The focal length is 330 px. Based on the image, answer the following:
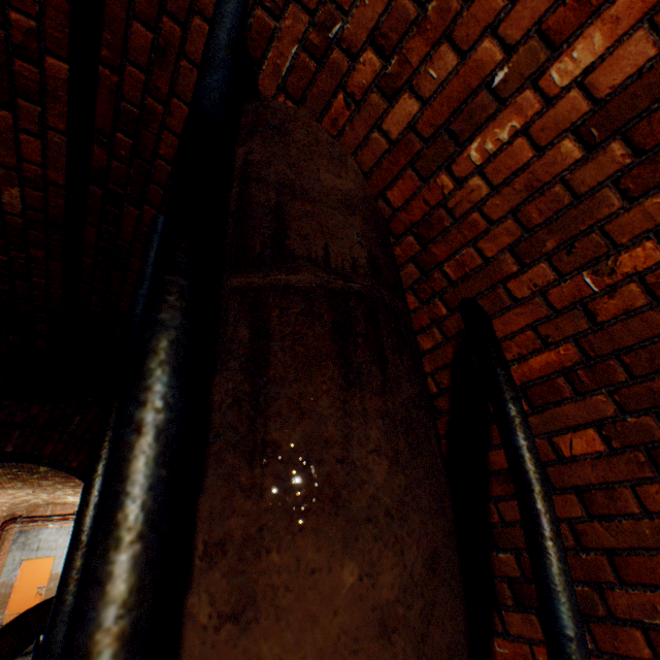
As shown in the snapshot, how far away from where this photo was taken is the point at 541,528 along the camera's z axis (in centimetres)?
93

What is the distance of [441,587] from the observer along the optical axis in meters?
0.75

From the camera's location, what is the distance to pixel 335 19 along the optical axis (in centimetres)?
108

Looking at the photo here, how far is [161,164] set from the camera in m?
1.61

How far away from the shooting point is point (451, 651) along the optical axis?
71cm

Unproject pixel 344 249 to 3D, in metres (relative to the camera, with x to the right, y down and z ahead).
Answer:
(0.05, -0.26, 1.06)

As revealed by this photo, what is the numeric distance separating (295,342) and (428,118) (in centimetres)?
92

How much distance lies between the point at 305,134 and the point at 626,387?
1.39 metres

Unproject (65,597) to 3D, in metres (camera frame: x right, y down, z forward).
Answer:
(-0.87, 0.88, 1.09)

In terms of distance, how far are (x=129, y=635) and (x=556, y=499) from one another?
133 centimetres

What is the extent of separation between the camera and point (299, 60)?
1185mm

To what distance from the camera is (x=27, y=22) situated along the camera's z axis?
112cm

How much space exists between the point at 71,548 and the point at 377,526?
113cm

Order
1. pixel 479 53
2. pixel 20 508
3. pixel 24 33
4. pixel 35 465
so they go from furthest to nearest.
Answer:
pixel 20 508 → pixel 35 465 → pixel 24 33 → pixel 479 53

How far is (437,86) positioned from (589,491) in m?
1.43

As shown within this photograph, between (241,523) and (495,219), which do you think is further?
(495,219)

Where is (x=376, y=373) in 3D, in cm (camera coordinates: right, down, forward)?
(12, 11, 86)

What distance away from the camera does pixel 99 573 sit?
38 cm

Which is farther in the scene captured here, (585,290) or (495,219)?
(495,219)

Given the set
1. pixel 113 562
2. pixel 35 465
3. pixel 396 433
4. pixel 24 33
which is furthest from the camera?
pixel 35 465

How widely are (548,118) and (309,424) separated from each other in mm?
1113

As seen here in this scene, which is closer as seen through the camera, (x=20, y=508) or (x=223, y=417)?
(x=223, y=417)

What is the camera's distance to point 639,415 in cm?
100
